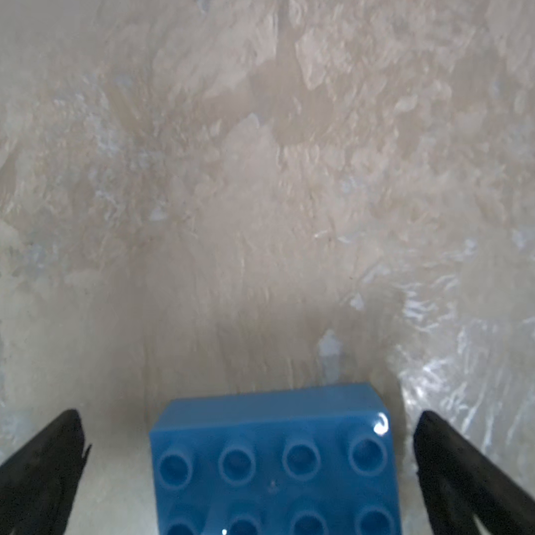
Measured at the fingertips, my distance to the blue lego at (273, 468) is 0.9 centimeters.
